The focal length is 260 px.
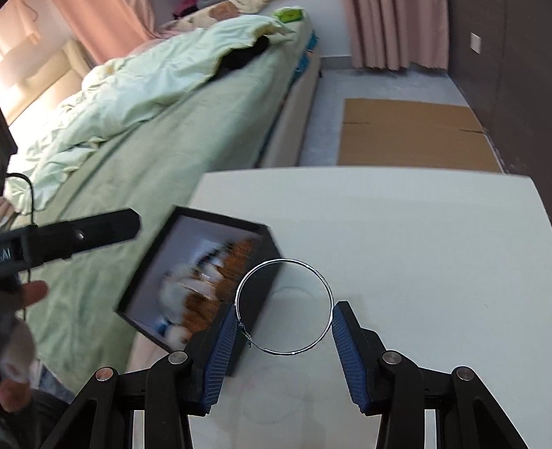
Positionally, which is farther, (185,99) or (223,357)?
(185,99)

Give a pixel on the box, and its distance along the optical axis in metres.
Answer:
(255,310), 0.204 metres

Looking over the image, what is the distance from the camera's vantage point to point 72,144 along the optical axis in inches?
24.75

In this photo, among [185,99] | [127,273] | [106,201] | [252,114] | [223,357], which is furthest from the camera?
[185,99]

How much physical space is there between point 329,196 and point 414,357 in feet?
0.58

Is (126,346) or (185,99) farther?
(185,99)

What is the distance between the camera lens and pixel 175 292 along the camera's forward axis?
21.3cm

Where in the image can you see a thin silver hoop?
(323, 282)

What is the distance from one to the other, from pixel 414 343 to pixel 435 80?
1.62 m

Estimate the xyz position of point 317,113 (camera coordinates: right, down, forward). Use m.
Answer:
(0.198, -0.544, 1.162)

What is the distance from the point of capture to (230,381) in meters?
0.18

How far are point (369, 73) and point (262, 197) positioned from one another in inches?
58.35

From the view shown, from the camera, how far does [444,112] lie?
0.95 m

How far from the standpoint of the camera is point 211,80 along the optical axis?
61.8 centimetres

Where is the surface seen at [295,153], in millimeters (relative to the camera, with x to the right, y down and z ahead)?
(63, -235, 827)

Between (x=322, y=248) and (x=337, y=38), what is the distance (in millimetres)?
1592

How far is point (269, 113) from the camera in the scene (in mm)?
586

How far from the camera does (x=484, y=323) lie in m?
0.14

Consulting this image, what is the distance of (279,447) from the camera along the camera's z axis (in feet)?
0.45
